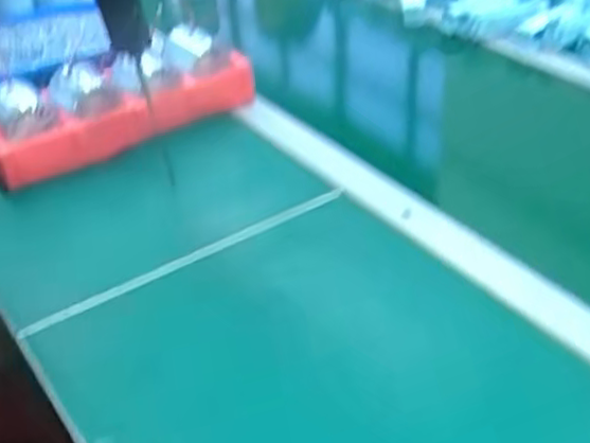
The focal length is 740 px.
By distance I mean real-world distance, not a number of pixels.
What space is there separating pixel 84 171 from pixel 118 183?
0.153 ft

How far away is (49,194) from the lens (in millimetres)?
693

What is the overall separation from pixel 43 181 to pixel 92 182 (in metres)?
0.048

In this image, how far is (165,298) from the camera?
1.862 feet

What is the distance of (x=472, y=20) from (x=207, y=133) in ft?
1.372

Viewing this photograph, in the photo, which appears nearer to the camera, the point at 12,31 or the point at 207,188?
the point at 207,188

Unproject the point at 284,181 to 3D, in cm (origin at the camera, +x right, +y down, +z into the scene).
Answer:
(-1.0, -3.6, 67.1)

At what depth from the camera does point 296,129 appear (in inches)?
31.55

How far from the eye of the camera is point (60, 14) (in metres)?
1.036

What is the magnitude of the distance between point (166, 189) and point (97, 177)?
72 millimetres

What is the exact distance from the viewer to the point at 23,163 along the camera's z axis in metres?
0.708

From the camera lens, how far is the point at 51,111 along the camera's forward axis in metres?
0.718

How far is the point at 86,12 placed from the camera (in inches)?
39.62

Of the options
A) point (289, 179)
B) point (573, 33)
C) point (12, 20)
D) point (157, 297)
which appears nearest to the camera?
point (157, 297)

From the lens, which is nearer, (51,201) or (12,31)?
(51,201)

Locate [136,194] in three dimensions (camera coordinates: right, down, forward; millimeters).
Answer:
(-148, -25, 687)

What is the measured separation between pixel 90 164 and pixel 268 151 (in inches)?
7.24

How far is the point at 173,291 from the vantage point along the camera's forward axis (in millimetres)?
570

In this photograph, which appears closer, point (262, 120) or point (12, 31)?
point (262, 120)

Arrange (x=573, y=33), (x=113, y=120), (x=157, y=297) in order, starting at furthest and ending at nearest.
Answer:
(x=573, y=33)
(x=113, y=120)
(x=157, y=297)

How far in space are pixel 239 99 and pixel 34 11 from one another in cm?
42.0

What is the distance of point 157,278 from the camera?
1.903 ft

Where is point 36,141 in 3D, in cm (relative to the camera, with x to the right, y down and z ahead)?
(-24.2, -7.5, 69.0)
